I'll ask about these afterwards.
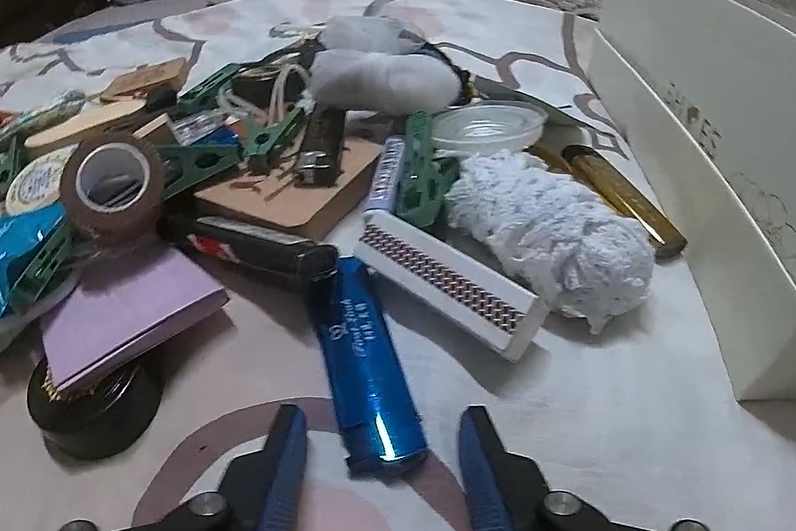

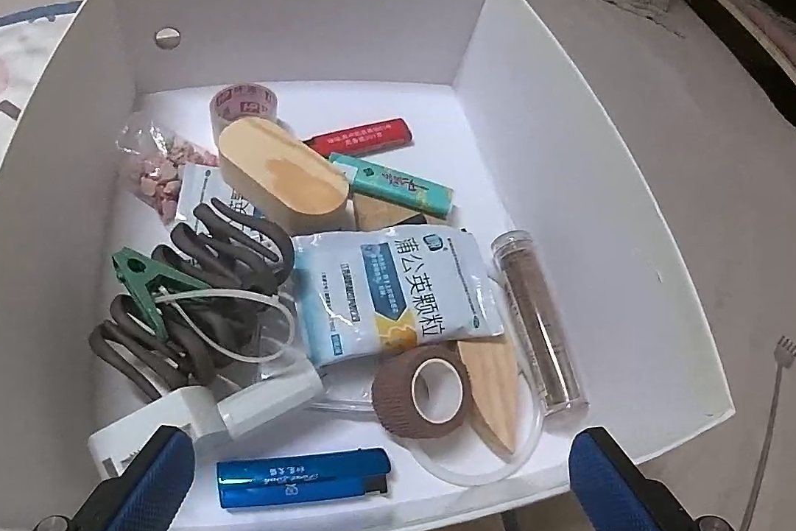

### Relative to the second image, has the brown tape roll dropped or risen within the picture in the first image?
risen

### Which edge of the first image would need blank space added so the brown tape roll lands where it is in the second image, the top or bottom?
top

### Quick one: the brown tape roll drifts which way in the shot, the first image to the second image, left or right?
right

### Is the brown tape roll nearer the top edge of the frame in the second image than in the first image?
no

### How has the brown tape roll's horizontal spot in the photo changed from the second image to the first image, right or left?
left

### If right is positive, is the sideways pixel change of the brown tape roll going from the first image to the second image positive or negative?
positive

